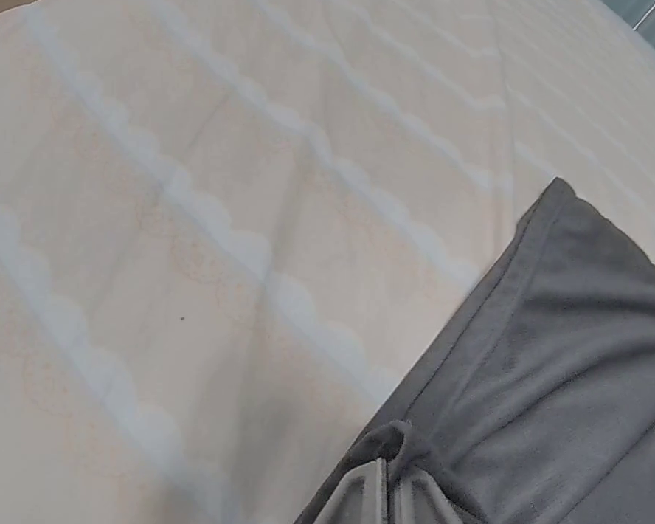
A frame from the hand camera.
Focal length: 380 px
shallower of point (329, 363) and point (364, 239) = point (329, 363)
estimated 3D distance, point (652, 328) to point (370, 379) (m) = 0.21
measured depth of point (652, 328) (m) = 0.20
